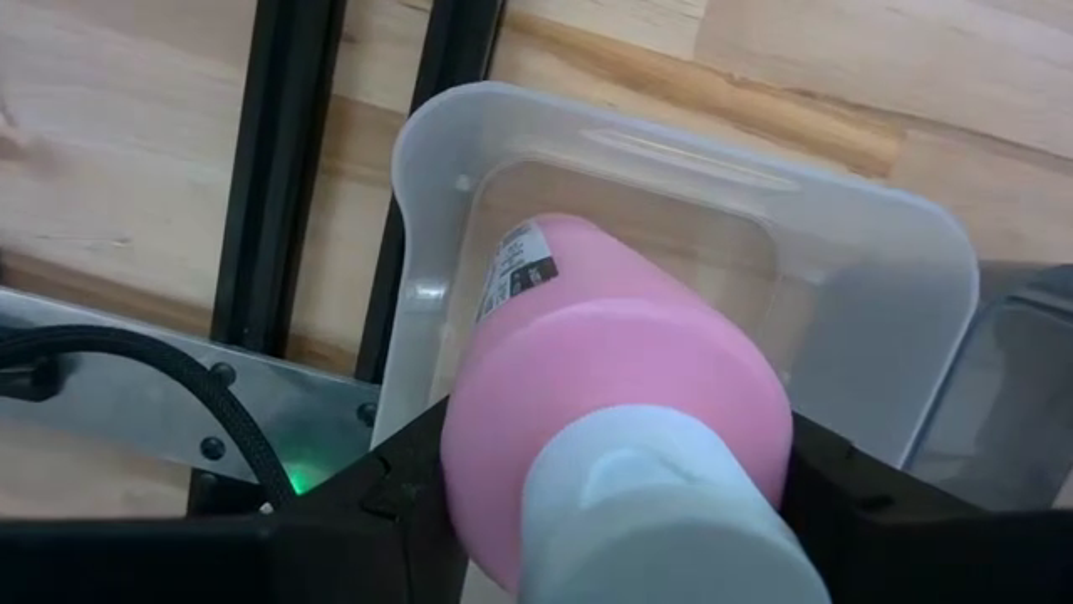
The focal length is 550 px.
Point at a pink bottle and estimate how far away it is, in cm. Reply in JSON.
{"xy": [616, 428], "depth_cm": 6.5}
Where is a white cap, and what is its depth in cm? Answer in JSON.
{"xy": [654, 527], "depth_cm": 4.7}
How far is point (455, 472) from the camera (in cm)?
7.2
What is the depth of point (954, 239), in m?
0.130
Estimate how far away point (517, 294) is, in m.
0.090
